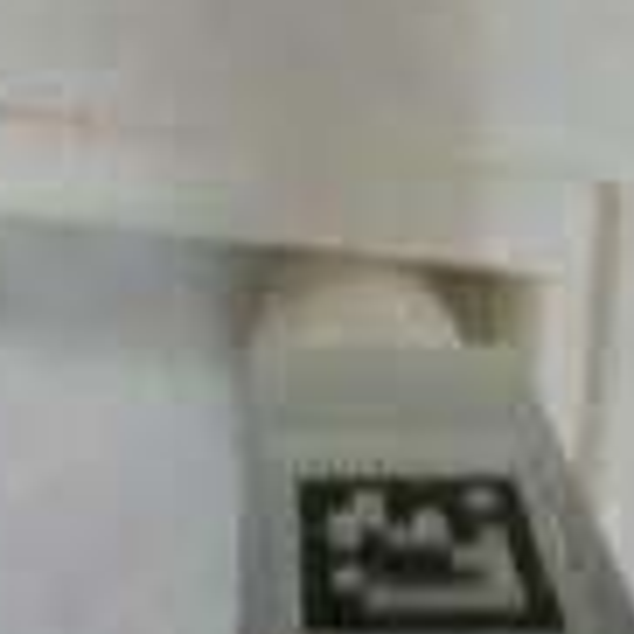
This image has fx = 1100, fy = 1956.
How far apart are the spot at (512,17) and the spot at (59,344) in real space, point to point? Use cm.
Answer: 6.9 cm
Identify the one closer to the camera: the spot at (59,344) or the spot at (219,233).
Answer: the spot at (219,233)
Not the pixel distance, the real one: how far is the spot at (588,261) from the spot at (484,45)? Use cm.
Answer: 2.0 cm
